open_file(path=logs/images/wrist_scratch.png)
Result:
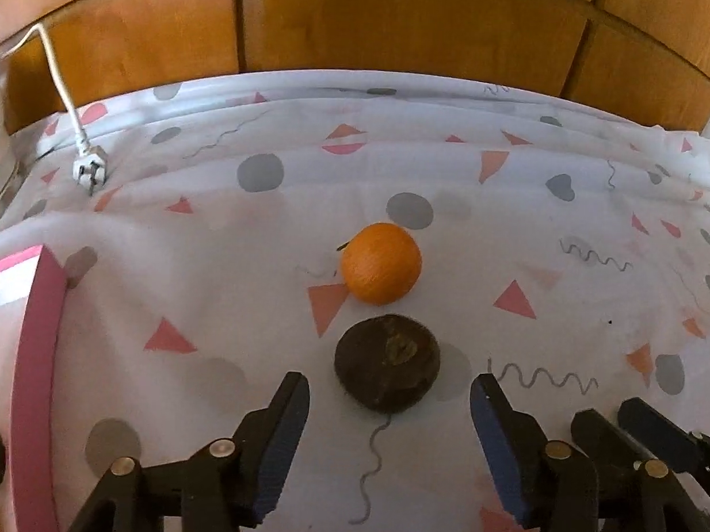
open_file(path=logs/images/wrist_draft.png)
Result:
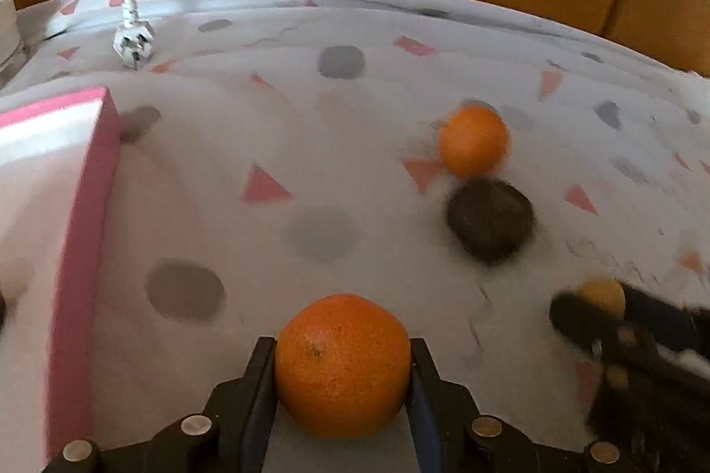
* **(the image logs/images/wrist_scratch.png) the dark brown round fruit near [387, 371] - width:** 4.2 cm.
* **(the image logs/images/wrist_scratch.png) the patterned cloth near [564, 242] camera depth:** 22.6 cm.
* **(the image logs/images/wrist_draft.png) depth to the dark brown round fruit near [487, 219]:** 16.0 cm.
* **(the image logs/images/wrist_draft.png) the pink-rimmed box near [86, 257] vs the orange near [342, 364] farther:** The pink-rimmed box.
